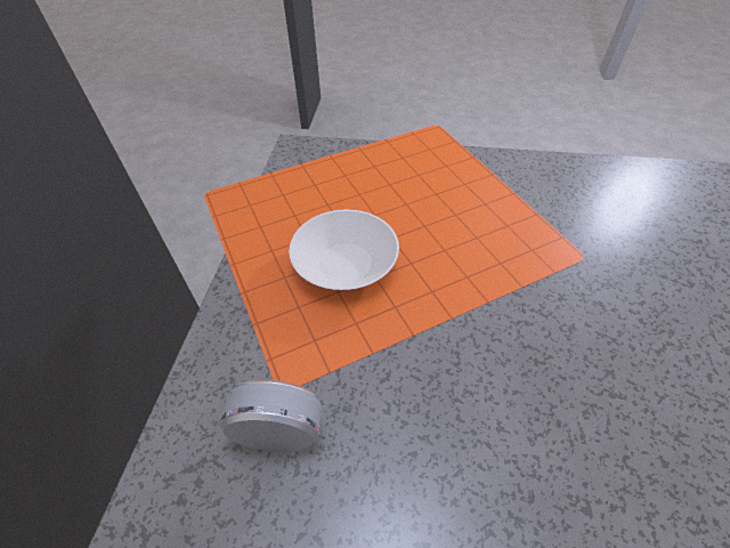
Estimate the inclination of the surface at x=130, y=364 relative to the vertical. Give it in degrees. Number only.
0
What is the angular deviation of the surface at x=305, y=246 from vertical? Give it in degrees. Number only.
47
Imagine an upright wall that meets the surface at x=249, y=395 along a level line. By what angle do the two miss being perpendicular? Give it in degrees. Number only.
17
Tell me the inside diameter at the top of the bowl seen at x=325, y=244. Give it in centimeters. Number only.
12.9
